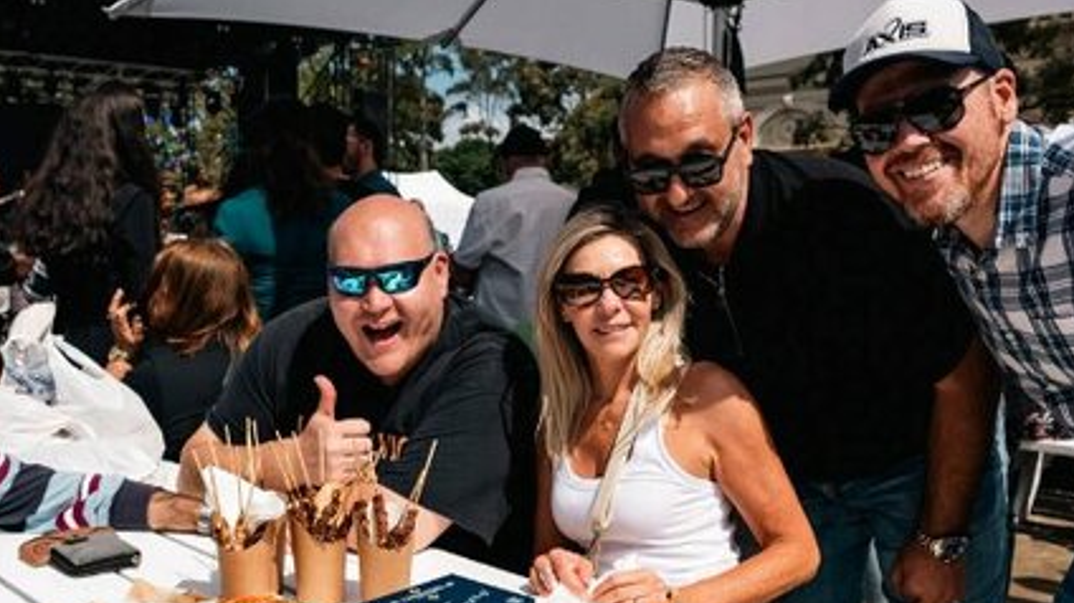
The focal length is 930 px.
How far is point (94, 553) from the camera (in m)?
2.172
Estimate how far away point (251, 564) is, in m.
1.910
